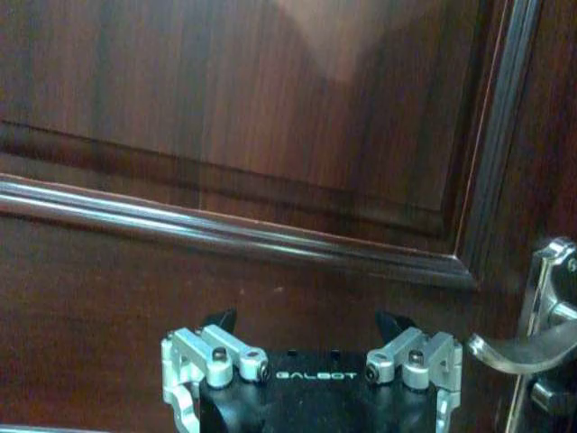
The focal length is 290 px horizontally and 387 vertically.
In the real scene, the point at 242,140 and the handle at 529,341 are separated by twenty-two centimetres, point to point.
The camera's distance to the handle at 529,341 comes out to nineteen centimetres.
The point at 432,61 lies at a distance from the point at 183,28 of about seventeen centimetres.
The depth of the point at 242,140 is twenty centimetres.
The camera is separated from the point at 21,337 by twenty centimetres.
The camera sees the point at 452,81 at a depth of twenty-one centimetres.
For the point at 183,28 versus the point at 325,329, the deeper object is the point at 325,329.
In camera coordinates, the point at 201,117 has a depth of nineteen centimetres.
